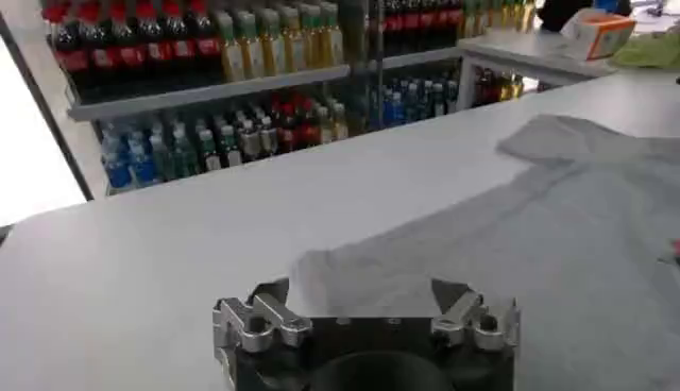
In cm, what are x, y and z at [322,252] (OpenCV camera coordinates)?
(-1.8, 5.0, 33.7)

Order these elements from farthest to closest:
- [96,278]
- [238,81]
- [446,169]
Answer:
[238,81], [446,169], [96,278]

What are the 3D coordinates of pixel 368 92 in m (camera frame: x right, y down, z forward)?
(0.098, -0.387, 1.272)

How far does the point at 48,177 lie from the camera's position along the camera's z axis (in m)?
1.28

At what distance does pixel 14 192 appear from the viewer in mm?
1283

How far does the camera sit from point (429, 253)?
1.079ft

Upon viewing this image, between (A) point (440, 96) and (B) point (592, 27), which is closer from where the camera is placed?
(B) point (592, 27)

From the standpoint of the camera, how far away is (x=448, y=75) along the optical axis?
5.290 ft

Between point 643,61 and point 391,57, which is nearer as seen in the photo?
point 643,61

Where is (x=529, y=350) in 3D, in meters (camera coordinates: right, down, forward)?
(0.131, 0.104, 0.241)

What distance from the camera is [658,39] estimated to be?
2.786ft

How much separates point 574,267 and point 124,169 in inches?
48.17

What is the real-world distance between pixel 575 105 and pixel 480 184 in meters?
0.38

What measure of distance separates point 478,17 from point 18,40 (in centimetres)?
154.3

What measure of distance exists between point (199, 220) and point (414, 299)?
0.818 feet

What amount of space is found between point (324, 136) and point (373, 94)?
0.808 ft

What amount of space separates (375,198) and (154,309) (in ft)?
0.81

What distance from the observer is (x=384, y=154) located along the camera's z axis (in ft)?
1.65

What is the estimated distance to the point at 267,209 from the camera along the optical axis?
1.314 feet

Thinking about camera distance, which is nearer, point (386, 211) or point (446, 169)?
point (386, 211)

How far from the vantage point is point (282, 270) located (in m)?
0.32

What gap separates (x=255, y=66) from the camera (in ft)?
3.78

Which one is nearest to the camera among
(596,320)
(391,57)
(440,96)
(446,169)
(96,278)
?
(596,320)
